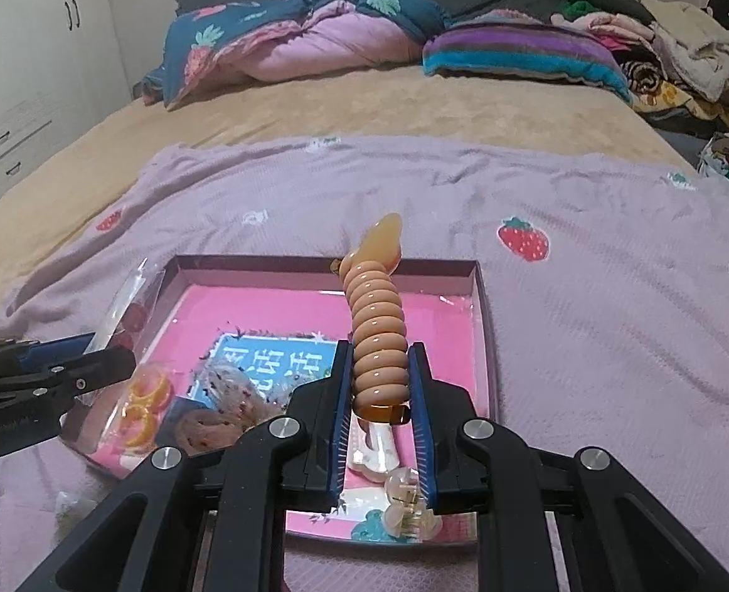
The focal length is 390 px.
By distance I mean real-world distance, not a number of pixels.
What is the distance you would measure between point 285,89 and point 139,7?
77.18 inches

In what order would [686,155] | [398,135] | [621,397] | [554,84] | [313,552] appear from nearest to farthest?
[313,552]
[621,397]
[398,135]
[554,84]
[686,155]

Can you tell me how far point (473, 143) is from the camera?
22.61 inches

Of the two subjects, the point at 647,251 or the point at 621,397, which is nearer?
the point at 621,397

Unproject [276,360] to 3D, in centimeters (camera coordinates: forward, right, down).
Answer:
(30.1, -7.1, 5.3)

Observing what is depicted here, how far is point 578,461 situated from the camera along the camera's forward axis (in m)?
0.06

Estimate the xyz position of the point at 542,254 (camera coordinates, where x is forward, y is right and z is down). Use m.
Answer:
(0.355, 0.179, -0.039)

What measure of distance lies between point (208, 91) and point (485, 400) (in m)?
1.33

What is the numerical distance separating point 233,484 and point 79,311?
428 mm

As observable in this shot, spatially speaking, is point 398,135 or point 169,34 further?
point 169,34

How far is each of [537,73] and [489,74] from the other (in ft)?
0.46

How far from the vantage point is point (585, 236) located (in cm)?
36.7

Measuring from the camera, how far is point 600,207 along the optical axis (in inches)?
15.86

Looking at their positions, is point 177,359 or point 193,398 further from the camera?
point 177,359

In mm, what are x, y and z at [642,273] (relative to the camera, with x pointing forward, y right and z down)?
(312, 278, -16)

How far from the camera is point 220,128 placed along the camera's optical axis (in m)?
0.81

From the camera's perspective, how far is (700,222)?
1.161 ft

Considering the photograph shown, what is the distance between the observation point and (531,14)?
4.407ft

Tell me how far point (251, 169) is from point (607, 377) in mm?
537

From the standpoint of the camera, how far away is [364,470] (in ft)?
0.71

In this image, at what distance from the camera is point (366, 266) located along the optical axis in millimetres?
141

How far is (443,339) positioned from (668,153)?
2.083ft

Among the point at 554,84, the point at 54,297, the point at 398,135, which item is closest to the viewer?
the point at 54,297
